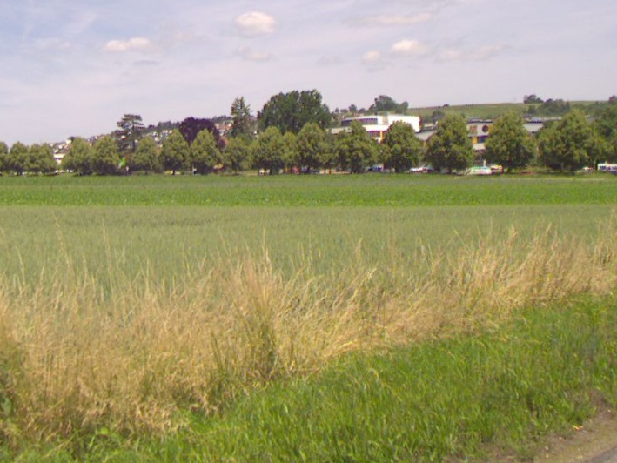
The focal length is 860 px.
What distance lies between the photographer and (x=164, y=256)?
1261 cm

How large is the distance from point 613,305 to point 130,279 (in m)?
5.03

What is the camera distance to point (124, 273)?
10.9m

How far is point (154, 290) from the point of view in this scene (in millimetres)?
9670

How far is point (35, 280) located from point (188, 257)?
3.40 metres

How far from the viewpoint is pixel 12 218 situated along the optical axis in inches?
825

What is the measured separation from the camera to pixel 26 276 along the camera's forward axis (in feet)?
33.2

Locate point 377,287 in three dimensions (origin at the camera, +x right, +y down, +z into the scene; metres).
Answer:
(0.72, 0.60, 10.32)

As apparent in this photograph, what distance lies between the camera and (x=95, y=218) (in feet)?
71.9

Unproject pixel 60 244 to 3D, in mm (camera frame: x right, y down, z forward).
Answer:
(-4491, 279, 15224)

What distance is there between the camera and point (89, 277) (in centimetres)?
1019

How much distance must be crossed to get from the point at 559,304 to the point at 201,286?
3500 millimetres

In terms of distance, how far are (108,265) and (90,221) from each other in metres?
10.2

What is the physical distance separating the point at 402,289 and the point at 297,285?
1719mm

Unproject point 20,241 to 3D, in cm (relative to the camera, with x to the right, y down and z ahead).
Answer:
(-562, 24, 1626)

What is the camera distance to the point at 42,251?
1336 cm

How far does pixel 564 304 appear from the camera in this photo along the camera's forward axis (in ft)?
29.1

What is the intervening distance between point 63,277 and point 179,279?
139 cm
